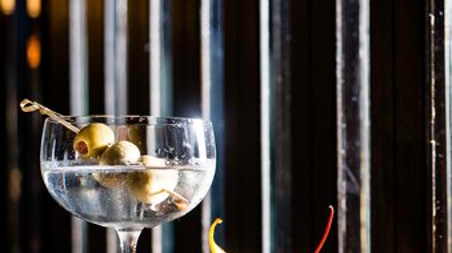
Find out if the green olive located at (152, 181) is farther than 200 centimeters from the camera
No
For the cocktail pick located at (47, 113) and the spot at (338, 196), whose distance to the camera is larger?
spot at (338, 196)
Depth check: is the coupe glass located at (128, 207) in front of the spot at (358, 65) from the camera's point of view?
Yes
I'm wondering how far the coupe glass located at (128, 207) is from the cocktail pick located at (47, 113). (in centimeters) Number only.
7.1
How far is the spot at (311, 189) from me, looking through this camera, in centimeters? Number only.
117.7
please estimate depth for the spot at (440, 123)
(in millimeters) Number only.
1025
